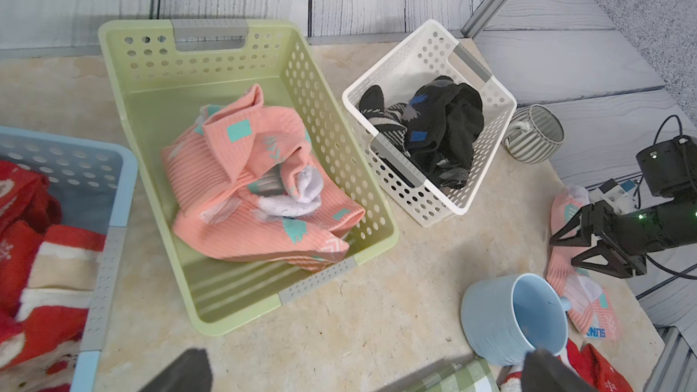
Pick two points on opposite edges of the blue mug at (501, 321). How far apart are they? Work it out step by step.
True span ~ 13.0 cm
Edge pixels: (463, 329), (568, 309)
Span in the image = sqrt((568 - 463)**2 + (329 - 309)**2) = 107 px
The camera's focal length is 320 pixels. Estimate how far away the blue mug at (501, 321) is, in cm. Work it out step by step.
Depth = focal length * true span / span in the image = 320 * 13.0 / 107 = 38.9 cm
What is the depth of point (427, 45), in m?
0.59
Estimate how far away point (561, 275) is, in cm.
54.4
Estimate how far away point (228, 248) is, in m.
0.32
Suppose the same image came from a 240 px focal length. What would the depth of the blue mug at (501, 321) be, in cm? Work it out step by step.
Depth = focal length * true span / span in the image = 240 * 13.0 / 107 = 29.2 cm
